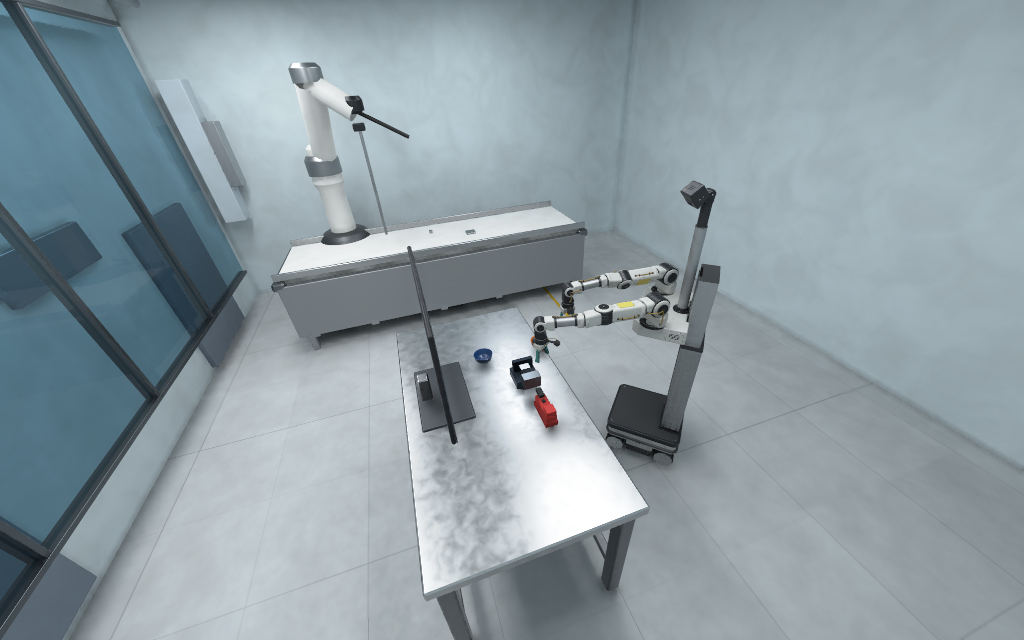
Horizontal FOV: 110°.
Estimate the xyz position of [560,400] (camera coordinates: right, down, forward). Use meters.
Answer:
(0.244, 0.405, 1.814)

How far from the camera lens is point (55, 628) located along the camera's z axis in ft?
5.54

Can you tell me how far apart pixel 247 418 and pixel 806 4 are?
210.51 inches

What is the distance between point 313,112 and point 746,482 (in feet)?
13.95

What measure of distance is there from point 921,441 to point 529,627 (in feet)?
9.12

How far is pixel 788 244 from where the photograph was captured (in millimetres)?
3219

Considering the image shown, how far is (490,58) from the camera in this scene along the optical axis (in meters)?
4.14

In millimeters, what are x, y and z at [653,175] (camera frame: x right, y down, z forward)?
(1836, -1875, 4683)

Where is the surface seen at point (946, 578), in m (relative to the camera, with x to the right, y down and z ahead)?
(2.114, 1.258, 1.756)

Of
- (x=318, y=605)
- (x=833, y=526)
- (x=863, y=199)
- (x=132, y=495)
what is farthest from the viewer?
(x=863, y=199)

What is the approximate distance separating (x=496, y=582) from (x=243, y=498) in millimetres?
1717

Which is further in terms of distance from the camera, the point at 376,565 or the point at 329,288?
the point at 329,288

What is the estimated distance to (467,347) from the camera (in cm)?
221.8

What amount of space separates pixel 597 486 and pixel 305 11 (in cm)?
477.7

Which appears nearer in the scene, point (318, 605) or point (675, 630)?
point (675, 630)

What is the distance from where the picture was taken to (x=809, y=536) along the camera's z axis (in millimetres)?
1944

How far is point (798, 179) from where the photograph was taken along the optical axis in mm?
3022

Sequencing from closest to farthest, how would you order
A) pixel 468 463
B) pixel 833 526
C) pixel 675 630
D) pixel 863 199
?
pixel 468 463 → pixel 675 630 → pixel 833 526 → pixel 863 199

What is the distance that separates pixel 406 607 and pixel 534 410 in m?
1.16

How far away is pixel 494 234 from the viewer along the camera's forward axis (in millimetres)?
3808

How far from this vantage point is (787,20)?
2.84 metres

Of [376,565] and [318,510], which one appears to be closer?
[376,565]

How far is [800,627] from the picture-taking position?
163.5 cm
